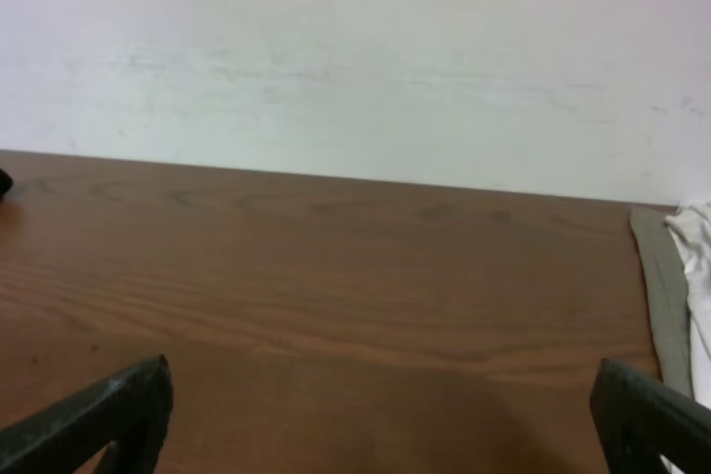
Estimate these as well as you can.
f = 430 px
The distance from the fingertips to the fabric at (x=666, y=287) is 41.9 cm.
